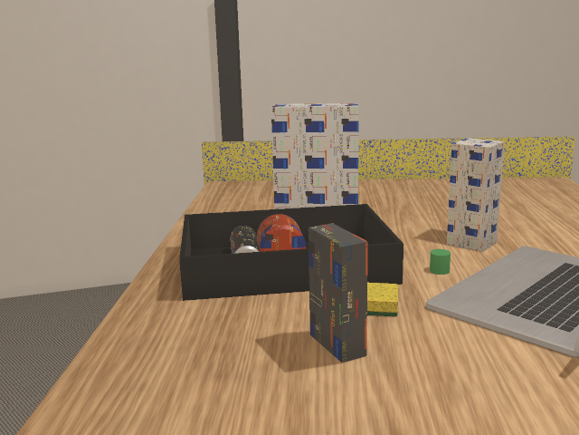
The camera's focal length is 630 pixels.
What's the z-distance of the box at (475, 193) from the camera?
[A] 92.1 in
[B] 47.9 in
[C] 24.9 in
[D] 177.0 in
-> [B] 47.9 in
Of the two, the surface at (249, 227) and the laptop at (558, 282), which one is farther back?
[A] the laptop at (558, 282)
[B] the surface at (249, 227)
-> [B] the surface at (249, 227)
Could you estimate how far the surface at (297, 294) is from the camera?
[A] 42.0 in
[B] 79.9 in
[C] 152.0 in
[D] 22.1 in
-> [A] 42.0 in
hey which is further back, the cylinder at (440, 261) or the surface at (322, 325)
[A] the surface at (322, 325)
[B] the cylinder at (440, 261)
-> [B] the cylinder at (440, 261)
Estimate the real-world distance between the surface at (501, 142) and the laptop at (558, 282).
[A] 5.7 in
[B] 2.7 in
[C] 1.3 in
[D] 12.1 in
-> [D] 12.1 in
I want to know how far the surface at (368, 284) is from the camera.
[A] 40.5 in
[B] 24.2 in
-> [A] 40.5 in
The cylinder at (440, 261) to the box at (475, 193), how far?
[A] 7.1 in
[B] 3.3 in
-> [A] 7.1 in
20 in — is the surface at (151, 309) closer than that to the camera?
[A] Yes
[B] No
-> [B] No
